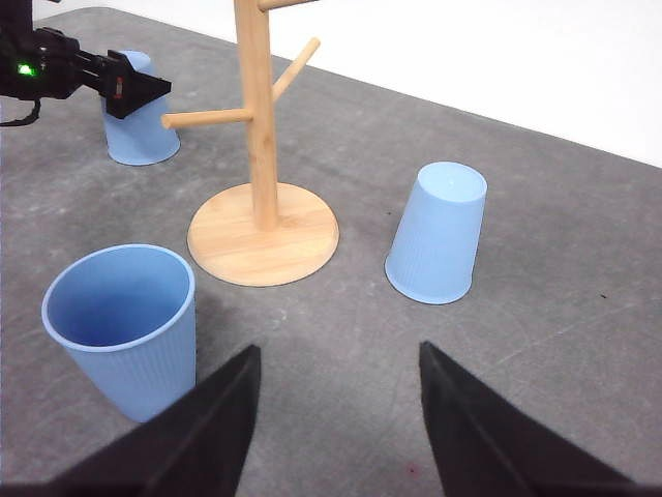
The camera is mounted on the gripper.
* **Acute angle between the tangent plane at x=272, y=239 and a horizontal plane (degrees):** 6°
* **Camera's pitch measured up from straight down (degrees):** 47°
